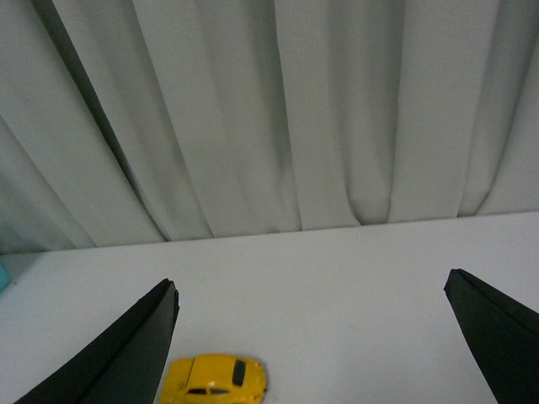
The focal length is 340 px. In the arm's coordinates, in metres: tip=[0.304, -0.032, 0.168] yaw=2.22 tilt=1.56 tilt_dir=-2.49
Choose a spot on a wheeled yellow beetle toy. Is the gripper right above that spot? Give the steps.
Wheeled yellow beetle toy: pixel (214, 379)
Going straight down, the gripper lands: below the picture
Gap right in the picture: about -0.097 m
Gap up in the picture: about 0.109 m
Picture right, in the arm's axes = (cos(yaw), sin(yaw)) = (cos(2.22), sin(2.22)) = (-0.605, 0.797)
Picture up, in the arm's axes = (-sin(yaw), cos(yaw)) = (-0.797, -0.605)
Move = gap right * picture right + gap up * picture up = -0.097 * (-0.605, 0.797) + 0.109 * (-0.797, -0.605) = (-0.028, -0.143) m
Target = tip + move = (0.304, -0.032) + (-0.028, -0.143) = (0.276, -0.175) m
Distance to move = sqrt((-0.028)^2 + (-0.143)^2) = 0.146 m
Lined up (within 0.02 m)? 0.146 >= 0.02, so no
